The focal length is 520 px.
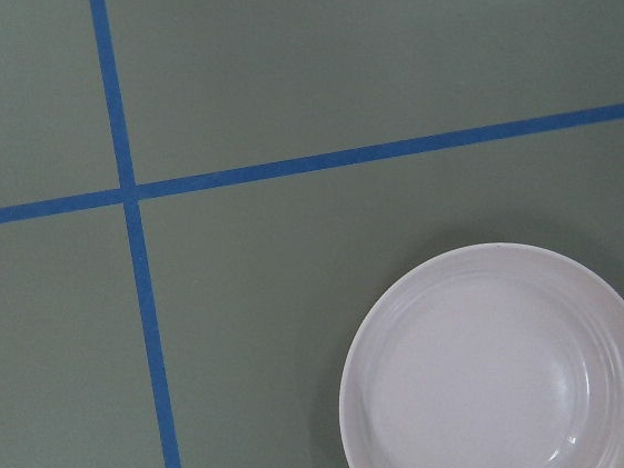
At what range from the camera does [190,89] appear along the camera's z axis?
345 millimetres

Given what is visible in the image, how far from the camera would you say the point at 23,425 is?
0.338 meters

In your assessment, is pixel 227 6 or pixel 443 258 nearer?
pixel 443 258

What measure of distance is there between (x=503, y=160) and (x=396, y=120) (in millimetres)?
77

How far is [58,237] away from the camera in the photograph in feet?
1.119

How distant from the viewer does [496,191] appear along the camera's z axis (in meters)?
0.349

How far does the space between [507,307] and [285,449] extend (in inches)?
6.82

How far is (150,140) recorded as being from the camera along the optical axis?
1.128 feet

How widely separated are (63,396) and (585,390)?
1.123ft

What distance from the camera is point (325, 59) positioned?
34.8 cm

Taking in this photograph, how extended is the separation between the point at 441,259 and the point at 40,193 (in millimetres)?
265

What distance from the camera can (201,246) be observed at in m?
0.344

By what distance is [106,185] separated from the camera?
1.123ft

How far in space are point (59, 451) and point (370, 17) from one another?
14.07 inches

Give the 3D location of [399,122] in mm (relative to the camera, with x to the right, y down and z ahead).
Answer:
(59, -75, 348)

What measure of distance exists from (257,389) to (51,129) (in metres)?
0.222

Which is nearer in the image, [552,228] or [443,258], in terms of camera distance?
[443,258]

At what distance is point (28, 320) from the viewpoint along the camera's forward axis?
1.114ft

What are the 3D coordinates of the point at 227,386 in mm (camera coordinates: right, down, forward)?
(-56, 101, 343)

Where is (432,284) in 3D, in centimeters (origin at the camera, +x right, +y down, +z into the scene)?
(7.6, 3.2, 33.1)
